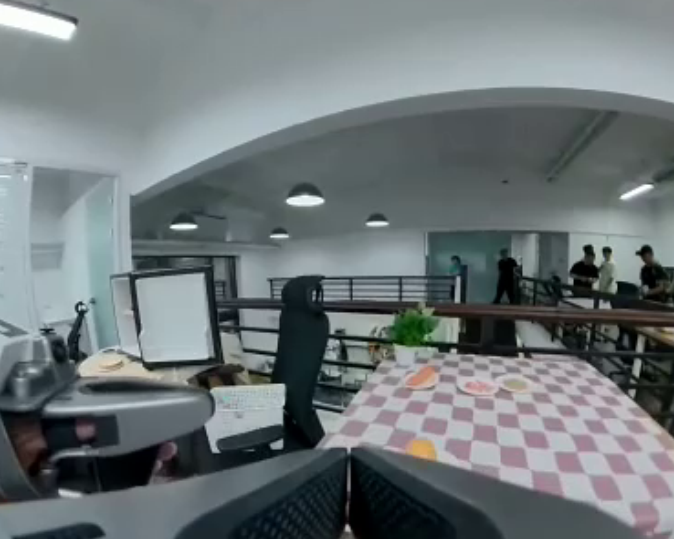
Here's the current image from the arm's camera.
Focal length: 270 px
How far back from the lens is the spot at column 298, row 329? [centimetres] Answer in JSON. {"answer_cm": 122.0}
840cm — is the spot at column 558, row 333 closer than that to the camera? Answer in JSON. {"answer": true}
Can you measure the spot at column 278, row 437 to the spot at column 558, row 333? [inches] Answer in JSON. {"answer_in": 182.1}
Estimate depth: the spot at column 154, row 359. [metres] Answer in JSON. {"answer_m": 1.097}
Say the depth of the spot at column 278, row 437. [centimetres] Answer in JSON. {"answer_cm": 82.4}
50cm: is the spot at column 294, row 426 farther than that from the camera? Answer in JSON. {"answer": true}
